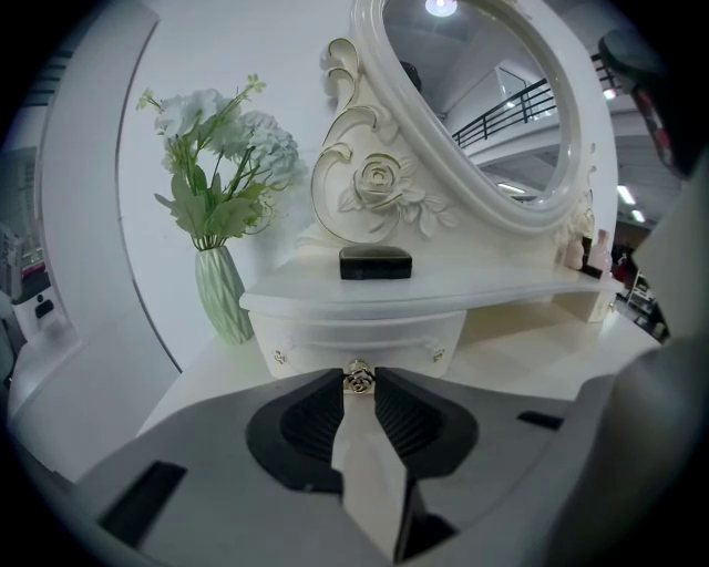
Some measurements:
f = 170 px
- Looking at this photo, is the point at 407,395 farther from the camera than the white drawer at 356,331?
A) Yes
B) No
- B) No
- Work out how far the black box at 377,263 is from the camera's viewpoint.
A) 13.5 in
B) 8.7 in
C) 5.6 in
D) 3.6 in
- C) 5.6 in
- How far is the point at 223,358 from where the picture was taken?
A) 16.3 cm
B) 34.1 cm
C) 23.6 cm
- A) 16.3 cm
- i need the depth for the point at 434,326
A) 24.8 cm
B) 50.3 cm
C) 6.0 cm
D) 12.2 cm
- D) 12.2 cm
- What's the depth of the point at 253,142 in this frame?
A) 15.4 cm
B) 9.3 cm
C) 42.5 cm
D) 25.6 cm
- B) 9.3 cm
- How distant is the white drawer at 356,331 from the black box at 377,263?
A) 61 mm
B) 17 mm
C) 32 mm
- A) 61 mm
